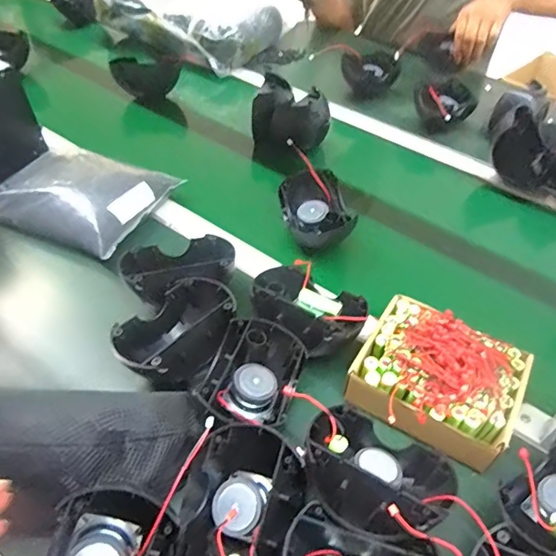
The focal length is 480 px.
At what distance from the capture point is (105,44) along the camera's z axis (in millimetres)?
1314

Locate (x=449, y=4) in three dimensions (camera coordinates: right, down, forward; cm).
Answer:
(39.6, -62.7, 113.0)

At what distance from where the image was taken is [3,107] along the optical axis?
2.474ft

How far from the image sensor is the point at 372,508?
38.8 cm

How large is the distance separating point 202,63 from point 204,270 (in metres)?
0.706

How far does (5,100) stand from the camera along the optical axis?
2.469 feet

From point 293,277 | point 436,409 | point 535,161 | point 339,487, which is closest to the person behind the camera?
point 339,487

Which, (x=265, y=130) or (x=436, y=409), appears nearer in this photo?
(x=436, y=409)

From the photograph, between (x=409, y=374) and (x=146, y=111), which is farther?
(x=146, y=111)

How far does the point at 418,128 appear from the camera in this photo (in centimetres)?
103.2

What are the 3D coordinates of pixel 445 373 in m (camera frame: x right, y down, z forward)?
(0.168, 0.096, 0.466)

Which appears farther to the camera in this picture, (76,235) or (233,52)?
(233,52)

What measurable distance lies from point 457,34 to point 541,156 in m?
0.337

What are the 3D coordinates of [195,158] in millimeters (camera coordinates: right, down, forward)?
(-184, -267, 1106)

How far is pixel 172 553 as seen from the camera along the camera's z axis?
1.238 feet

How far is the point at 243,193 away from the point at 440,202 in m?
0.714

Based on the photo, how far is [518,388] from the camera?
0.473 meters

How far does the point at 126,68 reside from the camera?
1.005 meters

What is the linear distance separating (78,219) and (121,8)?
69.9cm

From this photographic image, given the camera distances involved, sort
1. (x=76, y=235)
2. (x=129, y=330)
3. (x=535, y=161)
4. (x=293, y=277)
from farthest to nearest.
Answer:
(x=535, y=161), (x=76, y=235), (x=293, y=277), (x=129, y=330)

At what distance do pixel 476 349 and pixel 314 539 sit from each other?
244 millimetres

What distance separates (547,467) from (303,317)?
28.1 centimetres

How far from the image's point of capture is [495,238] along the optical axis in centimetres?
90.6
